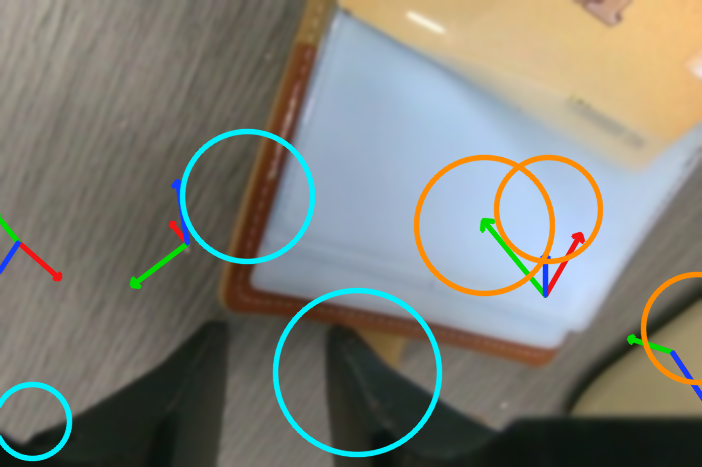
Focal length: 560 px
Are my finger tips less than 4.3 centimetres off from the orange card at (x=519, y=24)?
Nope
